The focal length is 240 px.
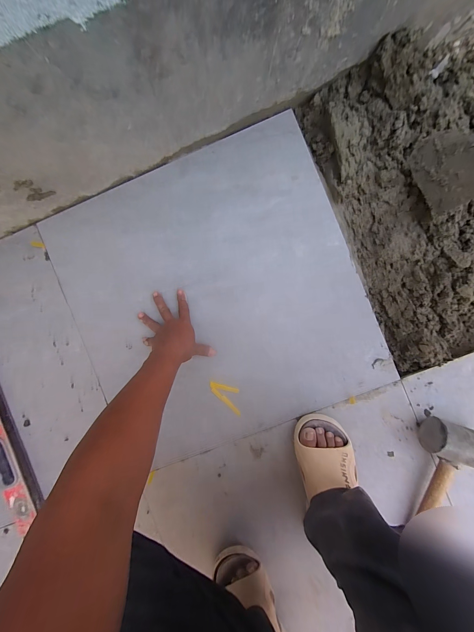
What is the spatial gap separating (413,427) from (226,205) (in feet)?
1.954

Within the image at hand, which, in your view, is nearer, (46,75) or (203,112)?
(46,75)

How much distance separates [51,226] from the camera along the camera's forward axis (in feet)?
1.772

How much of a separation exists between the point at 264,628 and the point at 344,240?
723 mm

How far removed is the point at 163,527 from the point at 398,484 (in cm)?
50.1

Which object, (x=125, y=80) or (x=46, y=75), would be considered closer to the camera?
(x=46, y=75)

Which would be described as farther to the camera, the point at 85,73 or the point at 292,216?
the point at 292,216

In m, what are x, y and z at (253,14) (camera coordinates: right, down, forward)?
(0.022, -0.398, 0.322)

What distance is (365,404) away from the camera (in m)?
0.499

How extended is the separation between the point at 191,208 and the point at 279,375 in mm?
399

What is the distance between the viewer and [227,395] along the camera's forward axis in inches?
20.41

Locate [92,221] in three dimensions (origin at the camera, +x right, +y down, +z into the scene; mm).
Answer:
(-316, -206, 534)

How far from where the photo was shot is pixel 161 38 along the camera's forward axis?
1.013 feet

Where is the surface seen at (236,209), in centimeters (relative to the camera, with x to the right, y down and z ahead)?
(-0.1, -22.2, 50.9)

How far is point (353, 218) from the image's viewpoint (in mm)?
510

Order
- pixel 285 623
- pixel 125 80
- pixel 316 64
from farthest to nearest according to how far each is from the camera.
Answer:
pixel 285 623
pixel 316 64
pixel 125 80

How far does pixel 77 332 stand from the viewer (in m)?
0.534

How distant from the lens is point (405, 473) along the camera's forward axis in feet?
1.618

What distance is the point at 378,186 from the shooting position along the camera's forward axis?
0.488 metres

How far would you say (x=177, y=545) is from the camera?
52.4 cm

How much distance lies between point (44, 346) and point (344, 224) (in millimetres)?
694

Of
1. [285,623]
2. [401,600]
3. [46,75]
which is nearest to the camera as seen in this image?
[401,600]

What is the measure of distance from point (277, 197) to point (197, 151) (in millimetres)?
194
